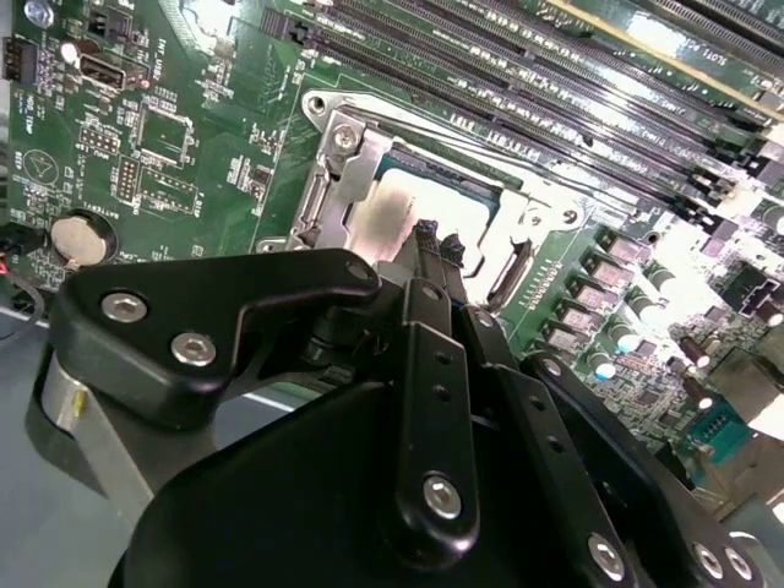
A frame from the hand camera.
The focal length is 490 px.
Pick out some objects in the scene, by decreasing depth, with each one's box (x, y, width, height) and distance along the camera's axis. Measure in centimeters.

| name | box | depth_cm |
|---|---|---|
| cylindrical capacitor | [682, 376, 32, 34] | 19.4 |
| cylindrical capacitor | [588, 352, 28, 29] | 19.0 |
| cylindrical capacitor | [679, 336, 31, 33] | 18.9 |
| cylindrical capacitor | [608, 322, 34, 32] | 18.4 |
| cylindrical capacitor | [628, 295, 35, 31] | 17.8 |
| cylindrical capacitor | [648, 266, 31, 33] | 17.5 |
| cylindrical capacitor | [756, 300, 28, 27] | 17.4 |
| green motherboard | [5, 0, 779, 462] | 16.3 |
| cylindrical capacitor | [762, 206, 22, 29] | 16.3 |
| black memory slot | [332, 0, 361, 183] | 15.8 |
| black memory slot | [392, 0, 320, 152] | 14.7 |
| black memory slot | [307, 29, 367, 173] | 14.6 |
| cylindrical capacitor | [60, 39, 40, 28] | 14.1 |
| black memory slot | [635, 0, 149, 77] | 13.5 |

